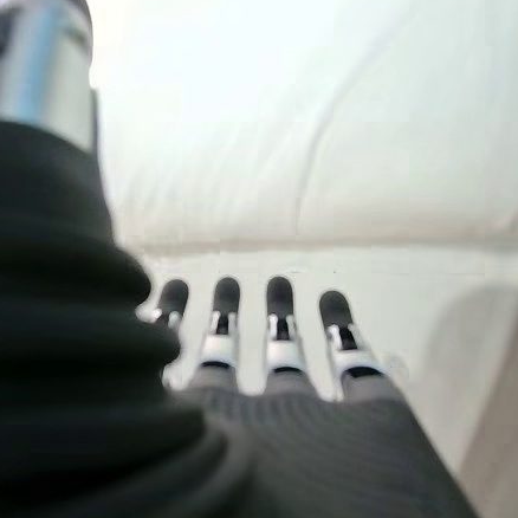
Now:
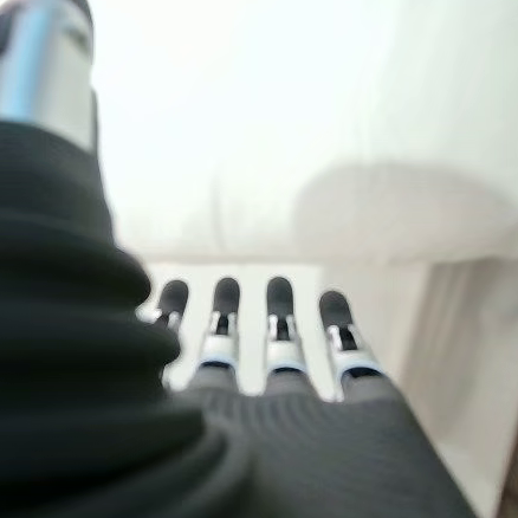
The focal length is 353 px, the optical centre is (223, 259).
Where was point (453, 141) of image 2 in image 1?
out of view
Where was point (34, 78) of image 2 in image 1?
on the gripper
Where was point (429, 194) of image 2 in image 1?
out of view
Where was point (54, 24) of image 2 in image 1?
on the gripper
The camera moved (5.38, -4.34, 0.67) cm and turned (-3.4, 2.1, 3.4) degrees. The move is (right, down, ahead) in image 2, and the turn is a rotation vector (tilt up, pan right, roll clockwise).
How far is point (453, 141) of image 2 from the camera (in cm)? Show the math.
Match in image 1: out of view, so can't triangulate
Depth by eye: about 20.0 cm
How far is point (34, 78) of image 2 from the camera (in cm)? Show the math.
Match in image 1: it moves with the camera, so can't triangulate
Depth by eye: about 6.3 cm
